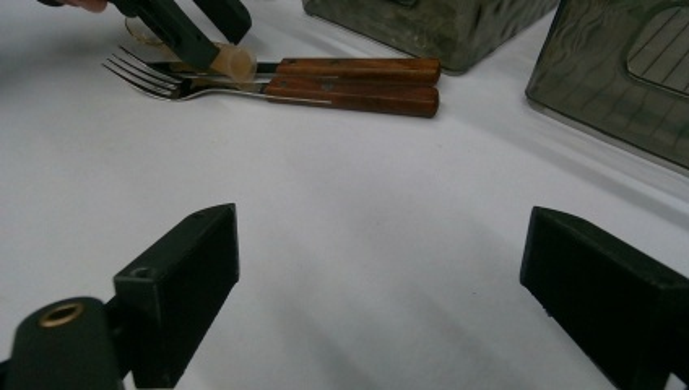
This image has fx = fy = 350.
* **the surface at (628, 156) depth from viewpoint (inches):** 6.4
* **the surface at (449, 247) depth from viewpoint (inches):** 5.5
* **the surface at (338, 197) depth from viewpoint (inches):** 6.4
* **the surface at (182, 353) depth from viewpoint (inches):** 2.5
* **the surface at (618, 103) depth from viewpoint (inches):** 6.3
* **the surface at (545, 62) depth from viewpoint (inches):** 6.8
